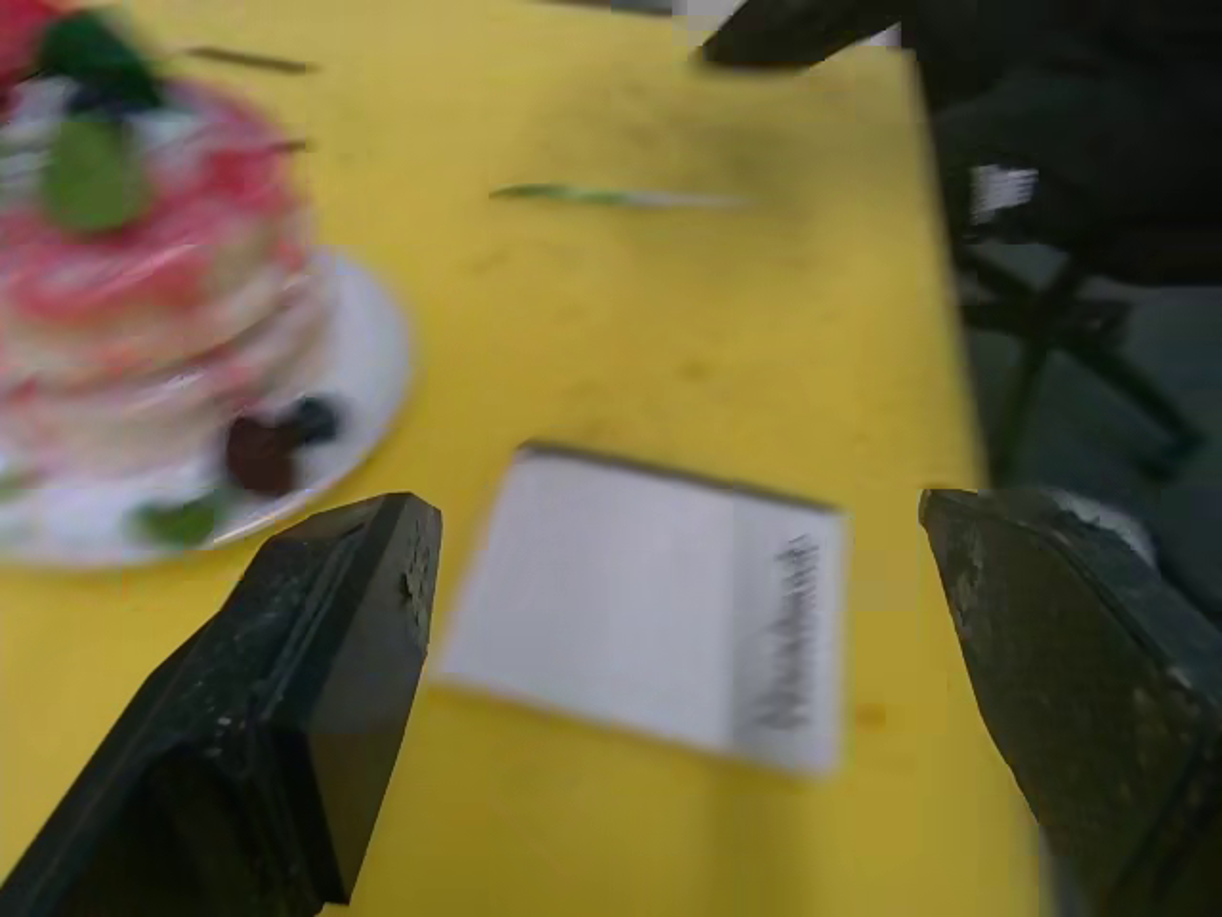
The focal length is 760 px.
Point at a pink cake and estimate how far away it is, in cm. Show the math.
Position in the image: (163, 325)
Edges: (164, 115), (164, 463)
Apparent span = 463 - 115 = 348 px
Physical span ≈ 6.8 cm
Depth = focal length × physical span / apparent span = 760 × 6.8 / 348 = 14.9 cm
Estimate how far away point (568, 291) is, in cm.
23.5
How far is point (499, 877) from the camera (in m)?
0.12
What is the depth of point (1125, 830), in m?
0.06
